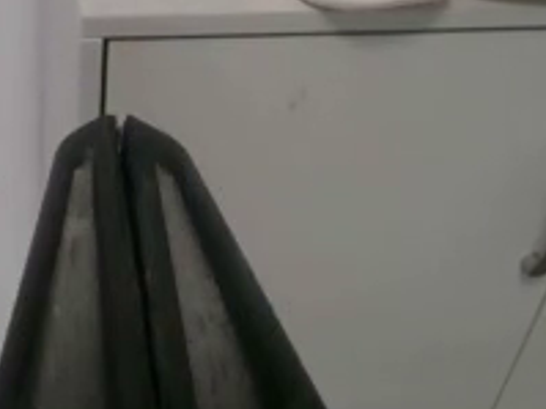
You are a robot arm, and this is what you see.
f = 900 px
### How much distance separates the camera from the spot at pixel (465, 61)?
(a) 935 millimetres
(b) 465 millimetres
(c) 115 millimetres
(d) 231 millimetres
(b) 465 millimetres

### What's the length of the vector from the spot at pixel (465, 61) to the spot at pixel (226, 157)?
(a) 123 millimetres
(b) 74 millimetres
(a) 123 millimetres

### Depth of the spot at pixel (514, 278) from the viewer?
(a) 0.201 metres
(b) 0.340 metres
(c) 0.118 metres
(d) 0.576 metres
(d) 0.576 metres

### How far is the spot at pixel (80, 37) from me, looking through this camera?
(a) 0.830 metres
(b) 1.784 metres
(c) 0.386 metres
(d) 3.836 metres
(c) 0.386 metres

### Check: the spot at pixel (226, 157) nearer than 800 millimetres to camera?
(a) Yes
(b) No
(a) Yes

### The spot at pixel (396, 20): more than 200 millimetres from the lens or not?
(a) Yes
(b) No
(a) Yes

